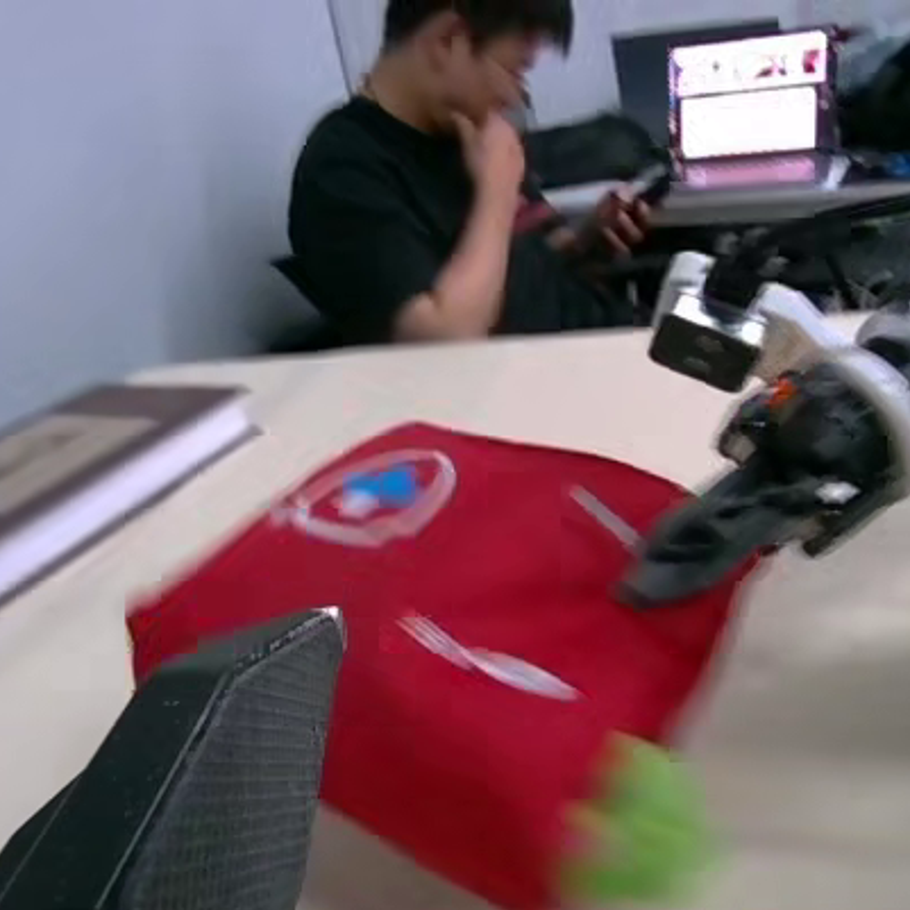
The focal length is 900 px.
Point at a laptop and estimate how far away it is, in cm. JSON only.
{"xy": [754, 103], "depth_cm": 135.8}
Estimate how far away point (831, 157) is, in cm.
134.0
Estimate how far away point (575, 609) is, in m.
0.289
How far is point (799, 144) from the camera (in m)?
1.367
